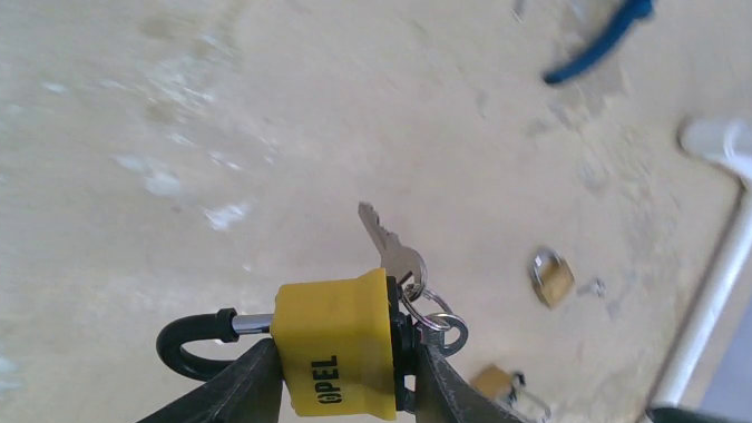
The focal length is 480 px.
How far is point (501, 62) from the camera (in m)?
0.331
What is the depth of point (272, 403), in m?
0.129
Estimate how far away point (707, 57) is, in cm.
45.6
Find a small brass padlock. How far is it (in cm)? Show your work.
Pixel: (552, 275)
Opposite edges: (535, 291), (565, 260)
Apparent size = √((565 - 535)² + (291 - 260)²) = 43 px
Real size ≈ 3.9 cm
Distance from the camera = focal length · real size / apparent size = 480 · 3.9 / 43 = 43.5 cm
